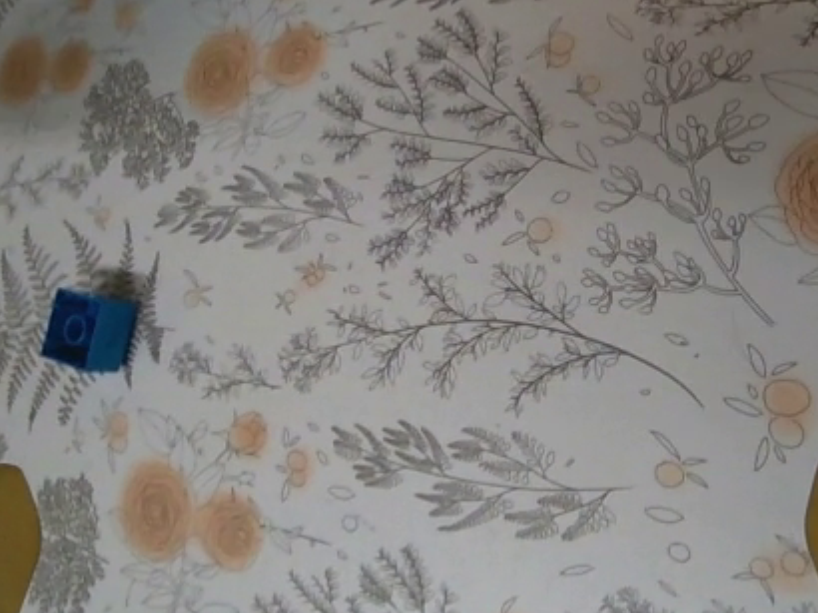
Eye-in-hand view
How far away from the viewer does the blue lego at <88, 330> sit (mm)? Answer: 341 millimetres.
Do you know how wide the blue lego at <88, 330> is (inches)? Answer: 1.6 inches.
